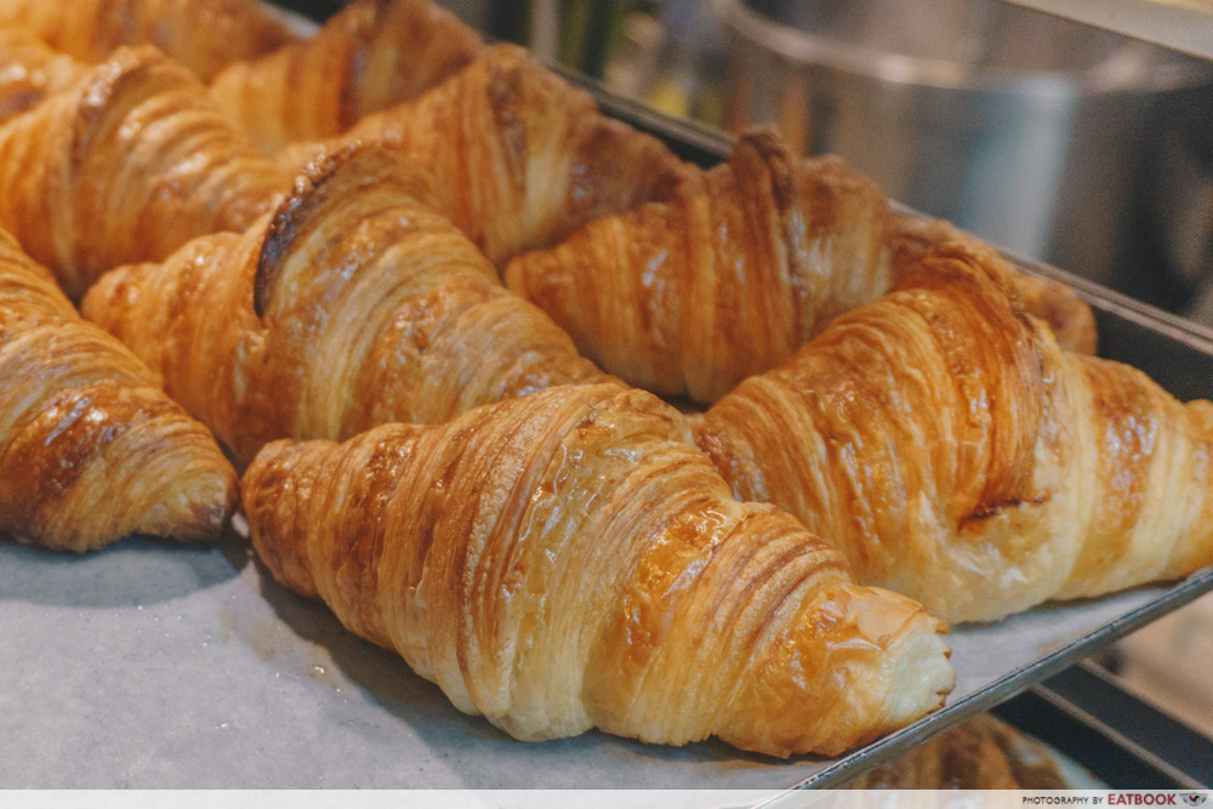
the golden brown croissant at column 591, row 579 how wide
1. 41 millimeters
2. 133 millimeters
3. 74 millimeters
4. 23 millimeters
3
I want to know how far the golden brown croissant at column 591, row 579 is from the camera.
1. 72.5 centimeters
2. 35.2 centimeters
2
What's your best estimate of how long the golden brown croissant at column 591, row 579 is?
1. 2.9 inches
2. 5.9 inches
2
